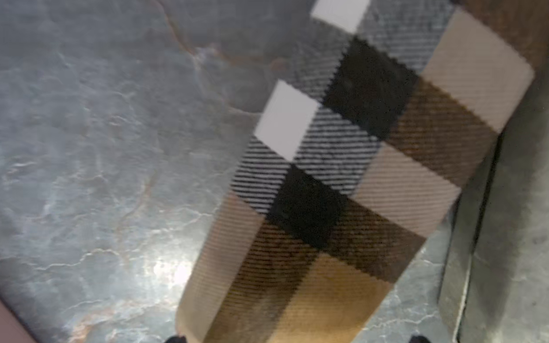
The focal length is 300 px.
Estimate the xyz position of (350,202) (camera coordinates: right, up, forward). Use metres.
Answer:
(0.020, -0.008, 0.075)

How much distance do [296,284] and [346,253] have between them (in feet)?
0.054

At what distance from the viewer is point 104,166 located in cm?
13.0

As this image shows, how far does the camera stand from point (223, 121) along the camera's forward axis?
0.121m

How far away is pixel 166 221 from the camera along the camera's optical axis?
0.133 meters

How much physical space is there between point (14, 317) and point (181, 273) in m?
0.090

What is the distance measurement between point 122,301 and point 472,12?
0.169 m

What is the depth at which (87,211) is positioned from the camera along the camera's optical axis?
5.33 inches

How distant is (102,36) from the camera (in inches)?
4.64

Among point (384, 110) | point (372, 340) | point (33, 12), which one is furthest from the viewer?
point (372, 340)

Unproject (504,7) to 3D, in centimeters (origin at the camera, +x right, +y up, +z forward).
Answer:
(5.2, 3.5, 6.6)

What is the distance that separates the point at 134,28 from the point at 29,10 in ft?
0.127

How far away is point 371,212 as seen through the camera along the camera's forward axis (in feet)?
0.249

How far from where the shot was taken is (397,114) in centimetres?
7.0

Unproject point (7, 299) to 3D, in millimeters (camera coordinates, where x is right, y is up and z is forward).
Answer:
(-129, -59, 151)

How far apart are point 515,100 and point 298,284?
74 mm

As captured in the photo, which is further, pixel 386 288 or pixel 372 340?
pixel 372 340

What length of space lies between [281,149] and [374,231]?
0.032 m

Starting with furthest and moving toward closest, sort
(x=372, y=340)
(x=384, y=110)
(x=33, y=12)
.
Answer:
1. (x=372, y=340)
2. (x=33, y=12)
3. (x=384, y=110)

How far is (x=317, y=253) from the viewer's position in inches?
3.13

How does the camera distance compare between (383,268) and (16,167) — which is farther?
(16,167)

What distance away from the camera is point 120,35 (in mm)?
117
